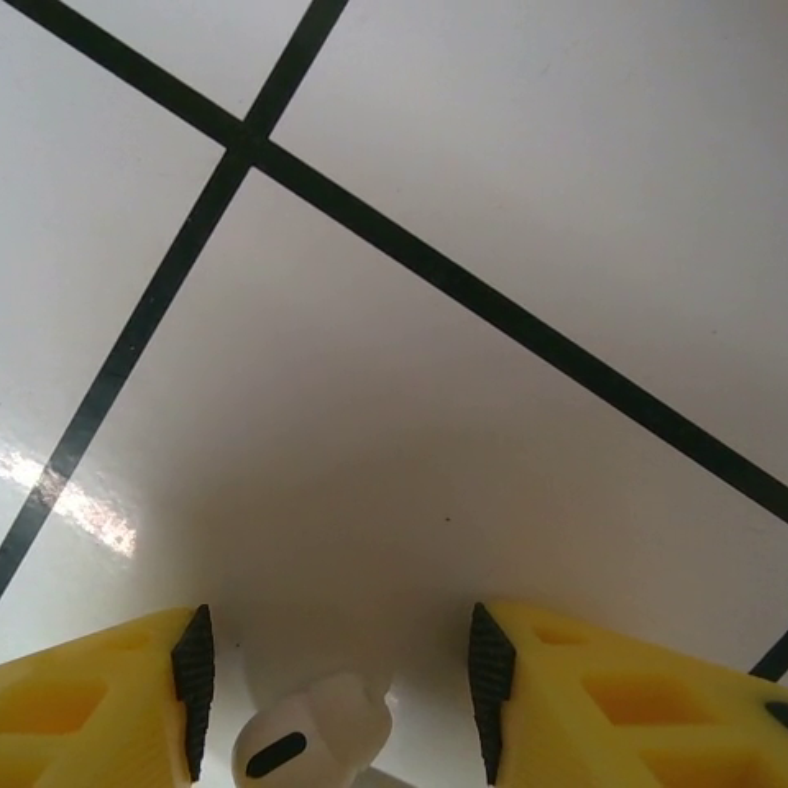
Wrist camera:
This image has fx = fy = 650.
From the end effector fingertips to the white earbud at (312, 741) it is 0.014m.
